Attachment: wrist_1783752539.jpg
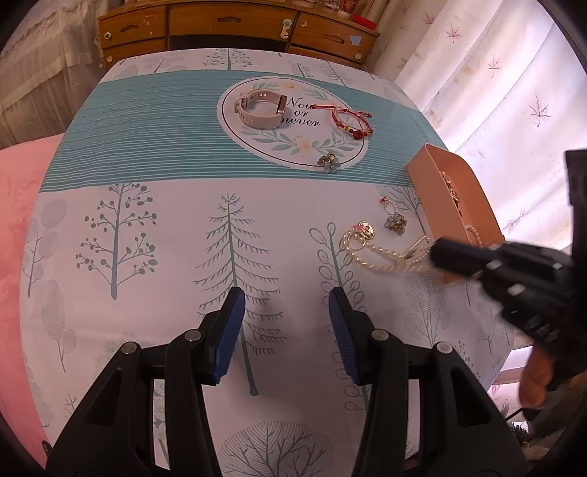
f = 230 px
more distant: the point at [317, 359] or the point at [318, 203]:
The point at [318, 203]
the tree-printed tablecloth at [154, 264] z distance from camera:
152 mm
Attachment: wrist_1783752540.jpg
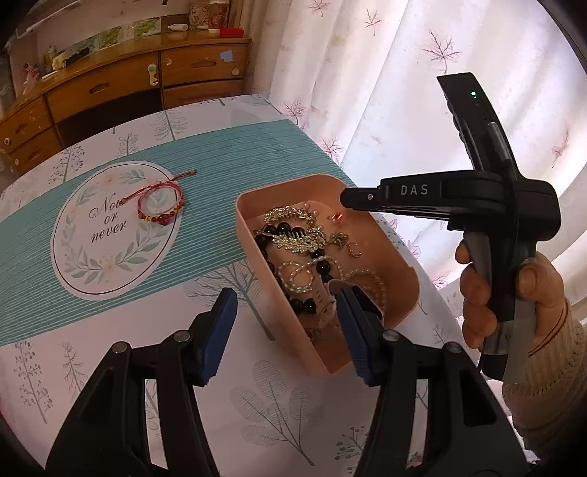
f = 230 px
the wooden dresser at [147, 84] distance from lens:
585 mm
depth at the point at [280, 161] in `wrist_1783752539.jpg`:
224 mm
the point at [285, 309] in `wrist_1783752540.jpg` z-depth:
169 mm
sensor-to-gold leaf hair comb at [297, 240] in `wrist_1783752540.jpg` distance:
224 mm
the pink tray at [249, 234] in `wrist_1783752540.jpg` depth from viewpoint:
190 mm
